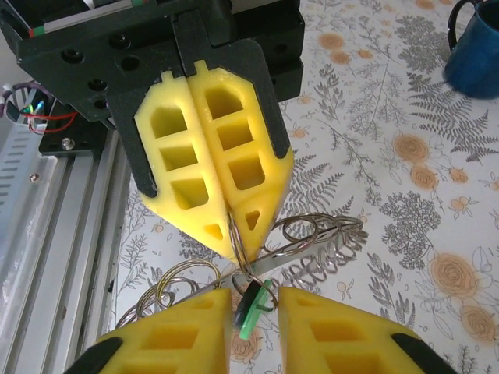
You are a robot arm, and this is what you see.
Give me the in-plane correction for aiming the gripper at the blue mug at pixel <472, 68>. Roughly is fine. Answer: 27 centimetres to the right, 5 centimetres up
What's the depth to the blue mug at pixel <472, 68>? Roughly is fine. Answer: ~37 centimetres
